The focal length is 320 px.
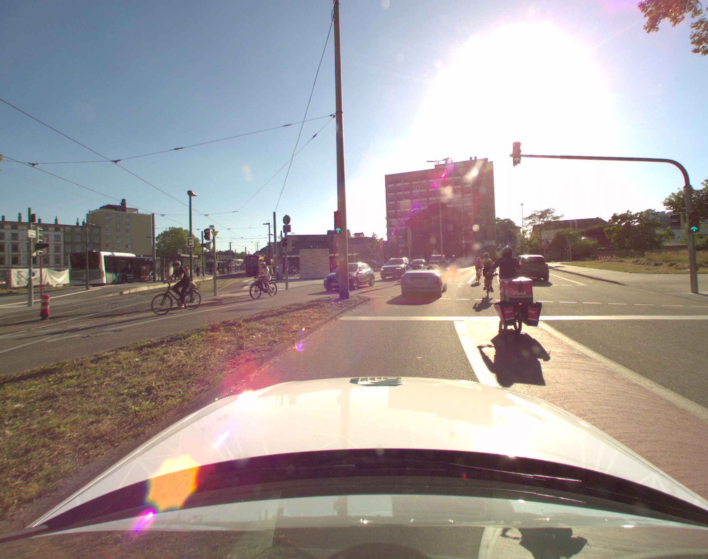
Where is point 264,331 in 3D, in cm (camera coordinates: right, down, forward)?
(-177, 101, 651)

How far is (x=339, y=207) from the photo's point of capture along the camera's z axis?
11411mm

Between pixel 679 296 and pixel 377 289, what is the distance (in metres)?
11.9

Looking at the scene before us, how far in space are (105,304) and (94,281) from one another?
54.1 feet

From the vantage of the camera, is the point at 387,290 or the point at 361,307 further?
the point at 387,290

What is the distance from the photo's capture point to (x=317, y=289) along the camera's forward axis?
62.7 ft

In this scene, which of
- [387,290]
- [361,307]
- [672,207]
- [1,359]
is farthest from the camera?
[672,207]

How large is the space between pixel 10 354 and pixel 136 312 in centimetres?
589

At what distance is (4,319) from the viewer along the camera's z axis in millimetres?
12043

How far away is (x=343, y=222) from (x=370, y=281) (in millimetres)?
7780

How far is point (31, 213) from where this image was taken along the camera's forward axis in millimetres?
15555

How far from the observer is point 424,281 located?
12.0m

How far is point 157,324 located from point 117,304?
27.7 ft

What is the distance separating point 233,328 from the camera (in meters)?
6.80

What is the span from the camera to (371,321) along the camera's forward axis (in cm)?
786

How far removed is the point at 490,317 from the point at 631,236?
87.0m

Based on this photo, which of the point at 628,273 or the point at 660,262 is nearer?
the point at 628,273

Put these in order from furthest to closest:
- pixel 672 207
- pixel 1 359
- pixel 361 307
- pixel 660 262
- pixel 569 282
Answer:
pixel 672 207, pixel 660 262, pixel 569 282, pixel 361 307, pixel 1 359

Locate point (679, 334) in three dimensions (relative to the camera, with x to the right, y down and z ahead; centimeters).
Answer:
(630, 105, 586)

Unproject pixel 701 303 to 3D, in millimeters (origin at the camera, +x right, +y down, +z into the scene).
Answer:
(10871, 757, 9363)

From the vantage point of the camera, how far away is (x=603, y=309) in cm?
876

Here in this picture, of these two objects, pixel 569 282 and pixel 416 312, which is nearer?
pixel 416 312

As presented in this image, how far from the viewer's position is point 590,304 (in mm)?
9772
